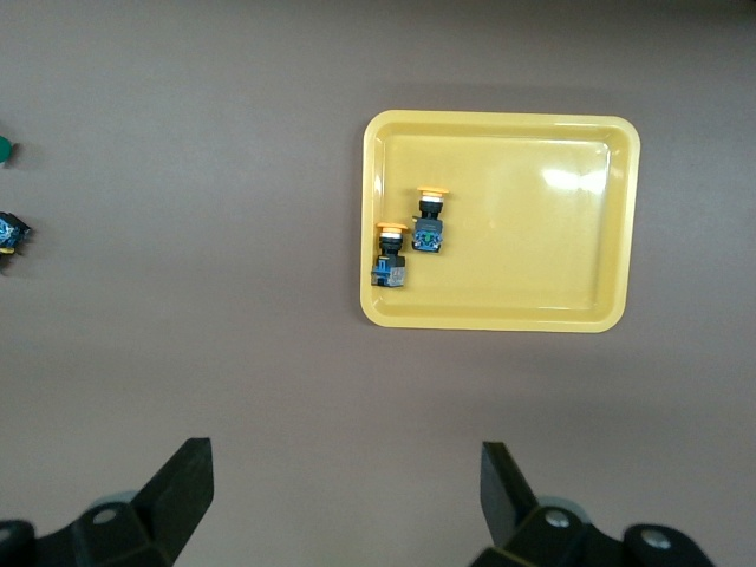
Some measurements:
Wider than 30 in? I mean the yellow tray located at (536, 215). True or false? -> False.
